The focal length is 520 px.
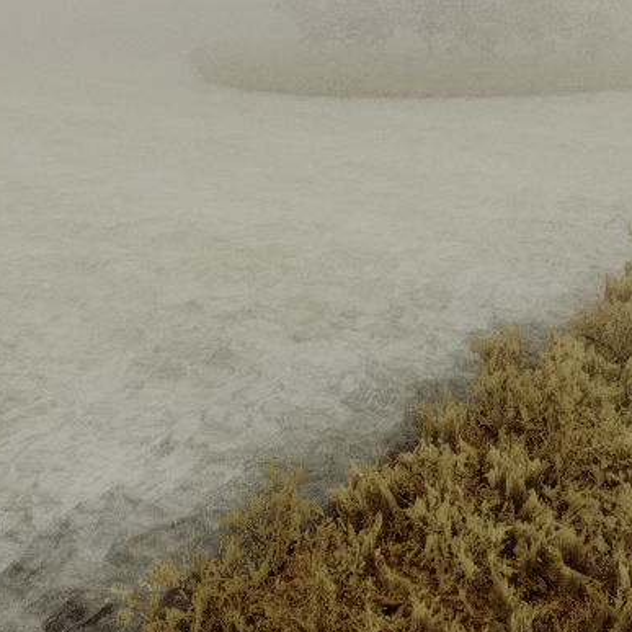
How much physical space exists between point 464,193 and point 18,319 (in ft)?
27.3

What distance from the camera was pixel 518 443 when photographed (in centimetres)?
405

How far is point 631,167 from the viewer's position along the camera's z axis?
11.9 metres

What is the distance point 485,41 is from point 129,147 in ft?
82.7

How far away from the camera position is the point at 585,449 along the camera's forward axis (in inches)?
139

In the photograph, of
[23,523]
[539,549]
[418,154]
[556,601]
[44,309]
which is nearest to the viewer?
[556,601]

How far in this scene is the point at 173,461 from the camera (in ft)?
14.7

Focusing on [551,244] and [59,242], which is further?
[59,242]

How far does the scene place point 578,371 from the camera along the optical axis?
4511 mm

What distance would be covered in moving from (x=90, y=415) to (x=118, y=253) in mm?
4017

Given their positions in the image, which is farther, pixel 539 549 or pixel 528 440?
pixel 528 440

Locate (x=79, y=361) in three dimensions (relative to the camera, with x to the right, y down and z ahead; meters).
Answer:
(-2.52, 0.45, 5.89)

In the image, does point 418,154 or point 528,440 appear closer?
point 528,440

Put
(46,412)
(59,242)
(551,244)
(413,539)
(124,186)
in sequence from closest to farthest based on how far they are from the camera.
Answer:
(413,539), (46,412), (551,244), (59,242), (124,186)

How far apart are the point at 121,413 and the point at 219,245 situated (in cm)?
414

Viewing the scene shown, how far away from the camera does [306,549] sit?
11.8 ft

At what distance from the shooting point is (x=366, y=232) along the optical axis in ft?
29.4

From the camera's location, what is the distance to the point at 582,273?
697 centimetres

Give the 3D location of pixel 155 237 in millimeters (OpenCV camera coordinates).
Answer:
(-2717, -1383, 9012)

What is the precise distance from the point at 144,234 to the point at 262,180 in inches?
141

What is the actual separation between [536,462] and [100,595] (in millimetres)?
2886

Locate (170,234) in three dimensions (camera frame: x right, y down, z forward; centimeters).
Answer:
(-251, -146, 913)

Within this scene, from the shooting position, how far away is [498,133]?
51.2 feet
